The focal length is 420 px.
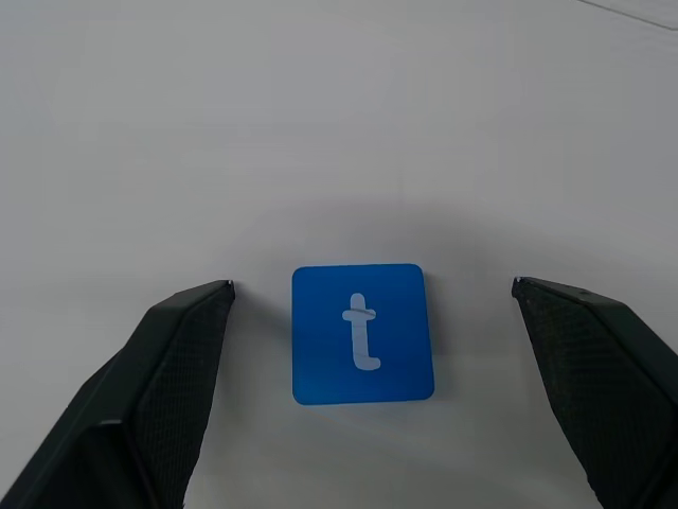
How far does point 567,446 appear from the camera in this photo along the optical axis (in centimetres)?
9.4

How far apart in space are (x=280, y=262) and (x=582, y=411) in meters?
0.076

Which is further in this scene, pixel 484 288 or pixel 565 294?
pixel 484 288

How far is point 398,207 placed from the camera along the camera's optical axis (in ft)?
0.400

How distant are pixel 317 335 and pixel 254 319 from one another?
0.83 inches

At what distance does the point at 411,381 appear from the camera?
0.094 meters

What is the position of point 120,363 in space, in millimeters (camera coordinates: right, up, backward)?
(-33, -17, -63)

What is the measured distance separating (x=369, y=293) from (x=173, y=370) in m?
0.049

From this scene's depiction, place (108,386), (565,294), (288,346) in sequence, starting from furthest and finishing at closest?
1. (288,346)
2. (565,294)
3. (108,386)

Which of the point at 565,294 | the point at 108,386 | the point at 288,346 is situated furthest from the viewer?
the point at 288,346

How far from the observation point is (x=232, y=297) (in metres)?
0.100

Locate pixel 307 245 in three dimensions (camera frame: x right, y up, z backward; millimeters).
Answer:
(-7, 2, -117)

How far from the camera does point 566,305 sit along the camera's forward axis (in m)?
0.080

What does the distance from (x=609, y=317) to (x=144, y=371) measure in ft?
0.249

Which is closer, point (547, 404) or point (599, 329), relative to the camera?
point (599, 329)

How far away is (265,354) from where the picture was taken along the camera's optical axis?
0.106 meters

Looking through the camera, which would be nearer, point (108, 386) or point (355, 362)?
point (108, 386)

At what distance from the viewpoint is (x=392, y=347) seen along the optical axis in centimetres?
9.6

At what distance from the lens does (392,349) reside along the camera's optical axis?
0.096 metres

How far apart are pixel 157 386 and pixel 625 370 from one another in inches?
2.82

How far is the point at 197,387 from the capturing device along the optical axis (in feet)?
0.256

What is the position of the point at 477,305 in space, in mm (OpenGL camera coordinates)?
(38, -14, -112)

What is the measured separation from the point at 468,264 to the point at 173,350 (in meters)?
0.081
